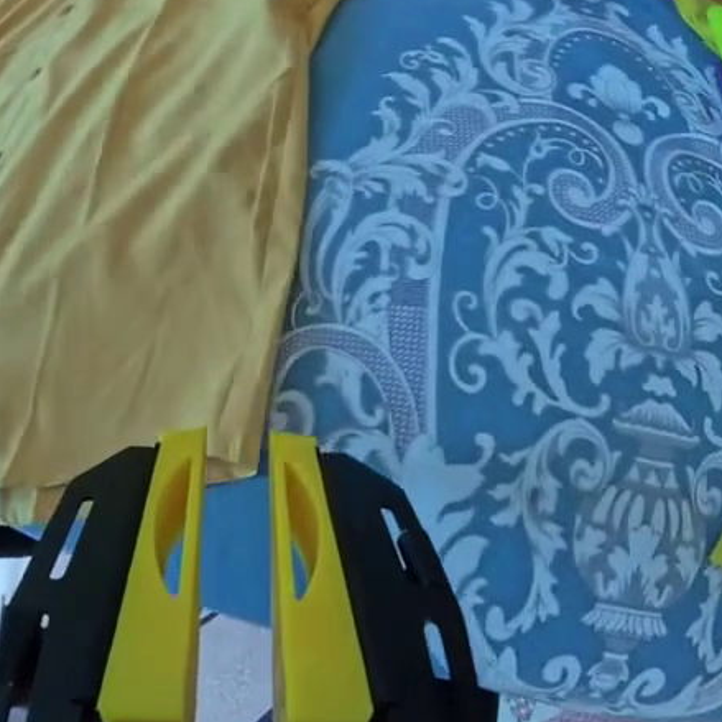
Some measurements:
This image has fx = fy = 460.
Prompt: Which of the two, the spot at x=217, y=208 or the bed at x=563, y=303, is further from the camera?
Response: spot at x=217, y=208

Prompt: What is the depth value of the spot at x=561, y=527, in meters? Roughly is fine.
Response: 0.20

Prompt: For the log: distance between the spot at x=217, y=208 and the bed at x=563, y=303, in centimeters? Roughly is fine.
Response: 20

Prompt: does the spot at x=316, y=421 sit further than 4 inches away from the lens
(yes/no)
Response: Yes

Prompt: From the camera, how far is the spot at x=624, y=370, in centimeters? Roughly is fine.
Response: 22

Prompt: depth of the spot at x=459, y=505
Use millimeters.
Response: 207

